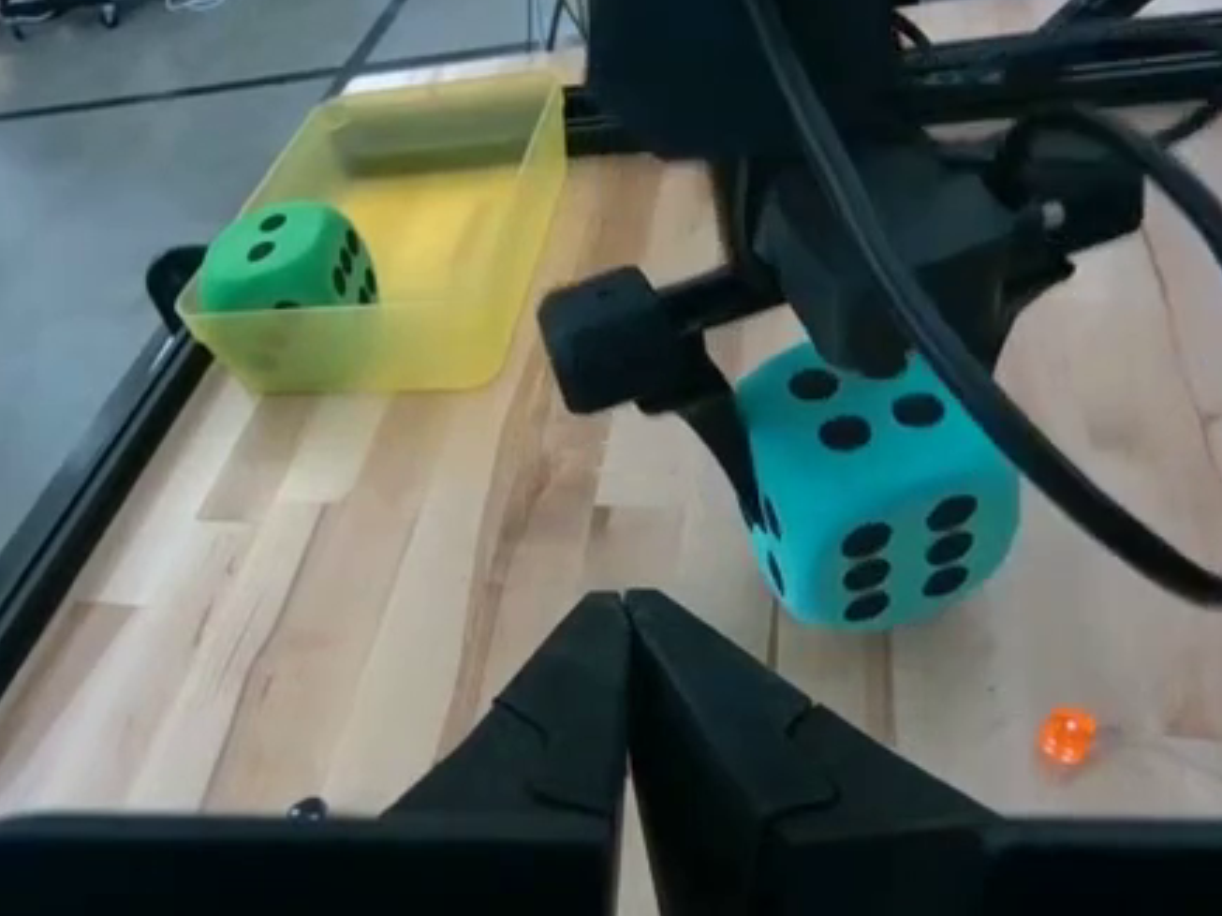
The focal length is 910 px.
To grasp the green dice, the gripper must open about 4 inches.
